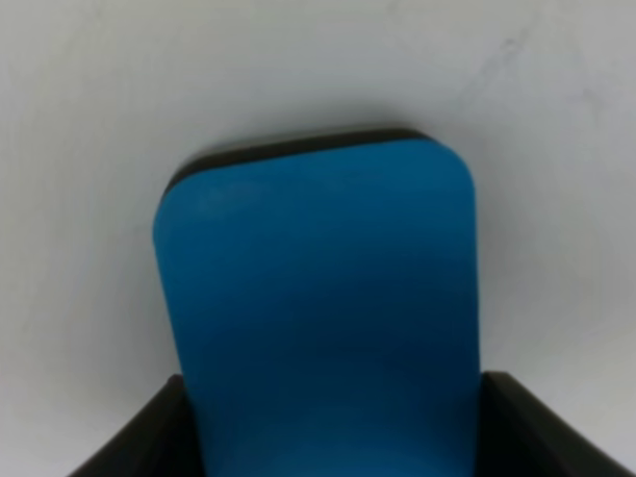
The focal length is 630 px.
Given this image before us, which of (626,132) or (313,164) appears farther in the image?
(626,132)

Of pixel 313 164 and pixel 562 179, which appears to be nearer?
pixel 313 164

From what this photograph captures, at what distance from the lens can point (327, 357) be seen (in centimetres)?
10.8

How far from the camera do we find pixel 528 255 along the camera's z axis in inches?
5.02

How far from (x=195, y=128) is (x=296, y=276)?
3.2cm

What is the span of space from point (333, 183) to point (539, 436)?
0.160 feet

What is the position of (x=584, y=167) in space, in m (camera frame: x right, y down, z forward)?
(0.051, -0.014, 0.122)

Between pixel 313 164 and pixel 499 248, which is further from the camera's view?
pixel 499 248

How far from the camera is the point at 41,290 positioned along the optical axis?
0.389 ft

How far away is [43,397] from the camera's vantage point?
0.417 ft

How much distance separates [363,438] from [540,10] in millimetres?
80

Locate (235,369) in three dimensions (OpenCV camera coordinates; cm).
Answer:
(-1.4, 2.2, 10.7)

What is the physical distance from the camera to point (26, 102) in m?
0.106

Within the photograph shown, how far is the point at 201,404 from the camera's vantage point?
0.108 m

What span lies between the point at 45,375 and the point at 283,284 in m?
0.056

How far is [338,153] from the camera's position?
0.325ft

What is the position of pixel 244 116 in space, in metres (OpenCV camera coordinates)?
(-0.013, -0.021, 0.111)

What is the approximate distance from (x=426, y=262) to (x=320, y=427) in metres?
0.034

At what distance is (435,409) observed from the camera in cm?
11.2

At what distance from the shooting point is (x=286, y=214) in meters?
0.101

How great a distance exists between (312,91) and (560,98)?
0.046 meters
